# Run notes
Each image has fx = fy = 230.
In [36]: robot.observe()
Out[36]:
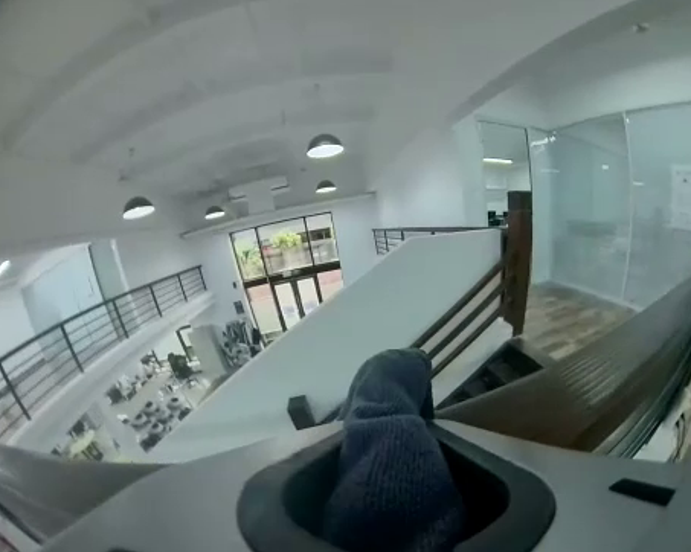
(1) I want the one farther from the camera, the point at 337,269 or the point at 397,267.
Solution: point at 337,269
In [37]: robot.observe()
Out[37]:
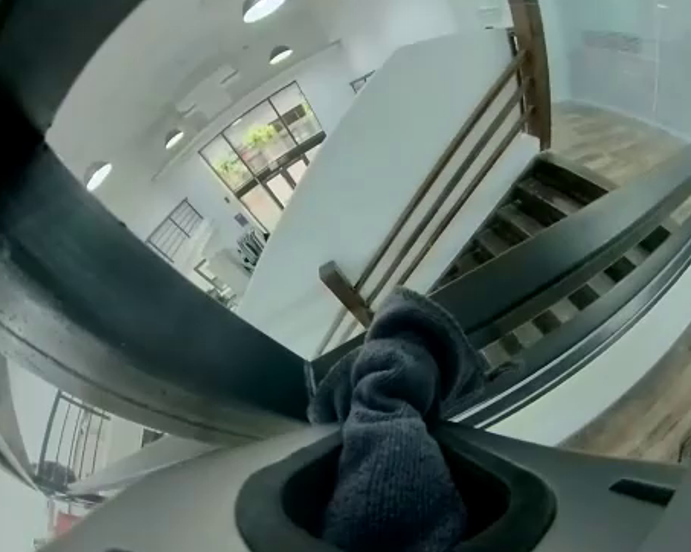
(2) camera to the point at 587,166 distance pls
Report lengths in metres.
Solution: 1.07
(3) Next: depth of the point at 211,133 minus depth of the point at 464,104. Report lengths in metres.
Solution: 4.44
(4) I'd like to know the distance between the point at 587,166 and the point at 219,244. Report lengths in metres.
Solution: 8.64
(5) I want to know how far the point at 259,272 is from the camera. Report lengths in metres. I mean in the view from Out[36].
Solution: 7.46
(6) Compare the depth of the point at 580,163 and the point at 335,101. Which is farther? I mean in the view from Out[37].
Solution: point at 335,101
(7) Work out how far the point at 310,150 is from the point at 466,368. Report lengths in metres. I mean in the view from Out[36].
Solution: 3.25
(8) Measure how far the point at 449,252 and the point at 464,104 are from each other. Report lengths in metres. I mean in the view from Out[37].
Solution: 1.15
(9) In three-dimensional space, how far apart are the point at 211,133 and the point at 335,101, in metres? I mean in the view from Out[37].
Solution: 3.37
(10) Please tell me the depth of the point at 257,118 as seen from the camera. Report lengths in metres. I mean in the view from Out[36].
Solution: 3.65
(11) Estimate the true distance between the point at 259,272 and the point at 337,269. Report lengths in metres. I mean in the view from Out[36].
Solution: 2.56
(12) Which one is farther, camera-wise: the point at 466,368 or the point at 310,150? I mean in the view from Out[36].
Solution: point at 310,150
